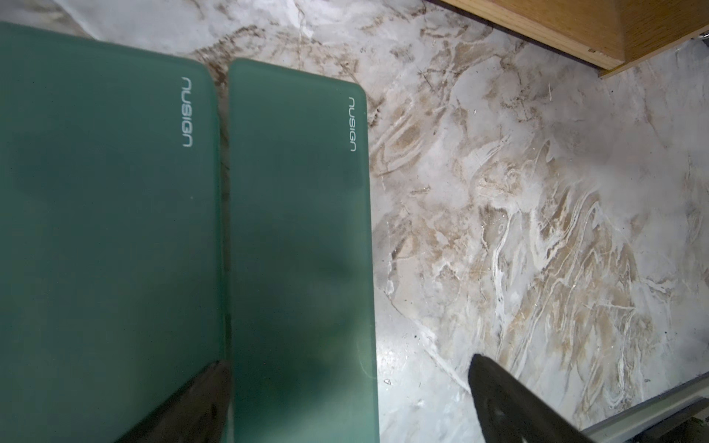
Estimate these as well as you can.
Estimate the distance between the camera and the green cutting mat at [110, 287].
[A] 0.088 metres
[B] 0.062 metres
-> A
